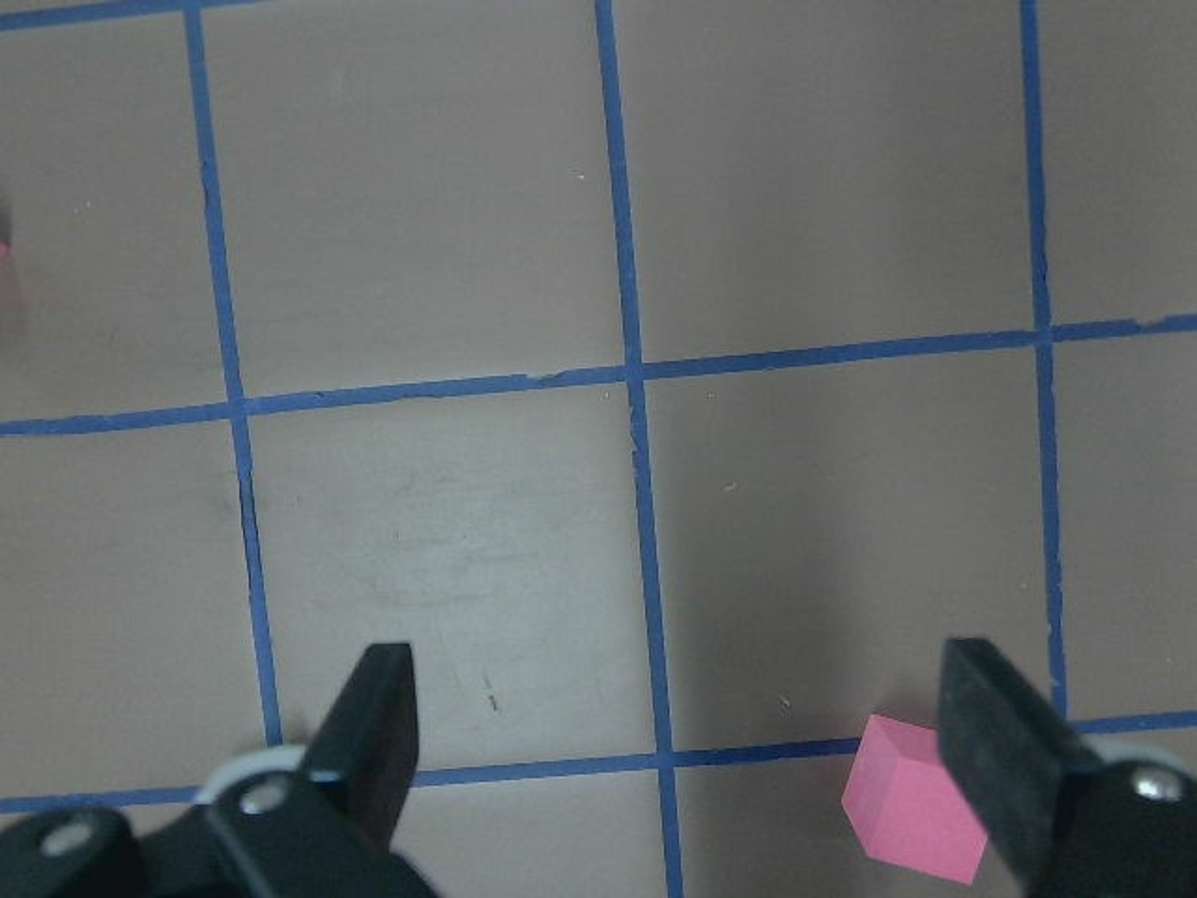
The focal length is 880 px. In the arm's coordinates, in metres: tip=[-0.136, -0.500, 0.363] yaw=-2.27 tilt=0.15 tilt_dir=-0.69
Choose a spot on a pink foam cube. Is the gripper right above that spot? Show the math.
Pink foam cube: pixel (911, 818)
Spot straight below the gripper: (648, 477)
Offset right in the image: about 0.140 m
Offset up in the image: about -0.183 m
Image right, in the arm's axes = (cos(yaw), sin(yaw)) = (cos(-2.27), sin(-2.27)) = (-0.644, -0.765)
Image up, in the arm's axes = (-sin(yaw), cos(yaw)) = (0.765, -0.644)
Move = offset right * image right + offset up * image up = 0.140 * (-0.644, -0.765) + (-0.183) * (0.765, -0.644) = (-0.230, 0.011) m
New position = tip + move = (-0.136, -0.500) + (-0.230, 0.011) = (-0.366, -0.489) m
Distance to move = sqrt((-0.230)^2 + 0.011^2) = 0.230 m
Lined up (within 0.02 m)? 0.230 >= 0.02, so no
